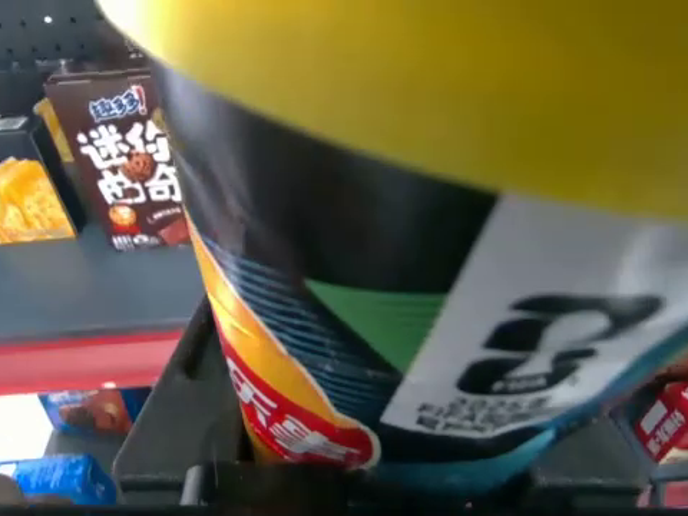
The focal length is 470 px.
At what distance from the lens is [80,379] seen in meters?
0.328

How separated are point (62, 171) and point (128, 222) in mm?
75

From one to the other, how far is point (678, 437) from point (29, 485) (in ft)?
2.722

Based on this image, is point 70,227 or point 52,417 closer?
point 70,227

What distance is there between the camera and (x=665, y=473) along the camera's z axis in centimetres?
67.6

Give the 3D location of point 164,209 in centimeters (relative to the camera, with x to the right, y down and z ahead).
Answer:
(-14.6, -3.8, 37.1)

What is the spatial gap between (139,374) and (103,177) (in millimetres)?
151

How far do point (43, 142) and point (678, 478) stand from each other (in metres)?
0.864

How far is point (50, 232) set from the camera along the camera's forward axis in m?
0.396

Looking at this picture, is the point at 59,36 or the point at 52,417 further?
the point at 52,417

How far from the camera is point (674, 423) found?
653mm

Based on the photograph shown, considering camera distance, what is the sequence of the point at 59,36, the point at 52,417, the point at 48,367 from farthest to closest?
the point at 52,417 → the point at 59,36 → the point at 48,367

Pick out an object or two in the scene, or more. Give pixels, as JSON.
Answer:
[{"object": "tall chips can", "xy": [427, 287]}]

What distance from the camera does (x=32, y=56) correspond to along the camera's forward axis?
1.490 ft

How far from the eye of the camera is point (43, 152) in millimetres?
355

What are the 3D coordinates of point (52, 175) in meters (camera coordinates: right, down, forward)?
(-0.237, -0.067, 0.364)

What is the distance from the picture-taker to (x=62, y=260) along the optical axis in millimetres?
383

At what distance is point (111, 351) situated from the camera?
325mm
